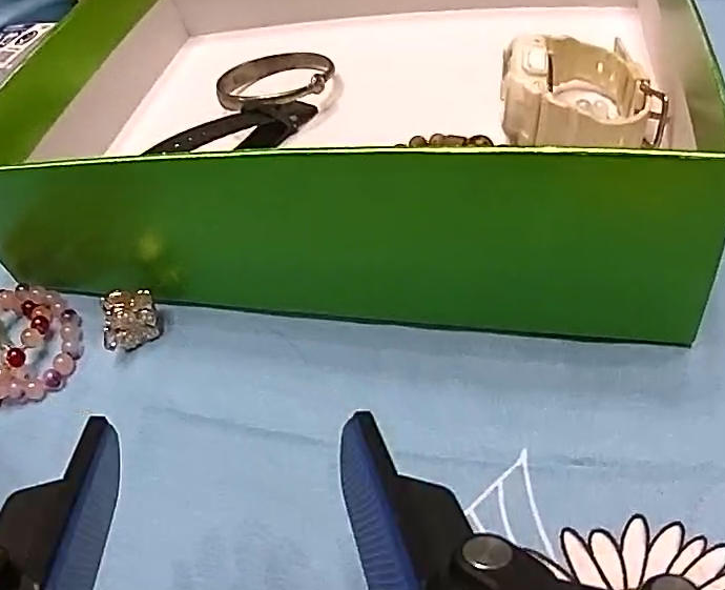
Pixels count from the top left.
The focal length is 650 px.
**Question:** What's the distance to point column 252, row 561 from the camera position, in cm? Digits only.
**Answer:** 17.1

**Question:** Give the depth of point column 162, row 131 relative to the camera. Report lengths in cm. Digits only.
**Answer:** 31.3

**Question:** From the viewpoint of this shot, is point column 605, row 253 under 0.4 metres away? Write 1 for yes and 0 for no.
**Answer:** 1

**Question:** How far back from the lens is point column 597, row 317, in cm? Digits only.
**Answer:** 18.1

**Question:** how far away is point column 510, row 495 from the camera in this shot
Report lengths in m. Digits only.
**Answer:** 0.169

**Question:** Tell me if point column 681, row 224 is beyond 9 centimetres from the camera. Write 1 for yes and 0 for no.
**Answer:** 1

